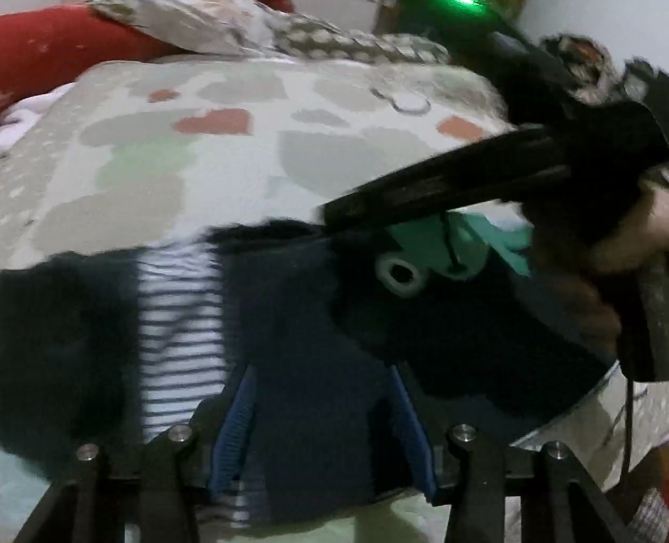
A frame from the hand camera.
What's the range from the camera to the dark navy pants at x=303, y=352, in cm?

14.7 cm or so.

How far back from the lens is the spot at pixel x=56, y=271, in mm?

About 108 mm from the camera.

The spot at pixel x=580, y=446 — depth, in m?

Its depth is about 0.147 m.

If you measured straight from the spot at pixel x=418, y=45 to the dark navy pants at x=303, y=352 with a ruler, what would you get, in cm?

Close to 79.7 cm.

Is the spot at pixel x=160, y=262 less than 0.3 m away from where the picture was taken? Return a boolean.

True

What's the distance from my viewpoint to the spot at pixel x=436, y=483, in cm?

About 6.1 cm.

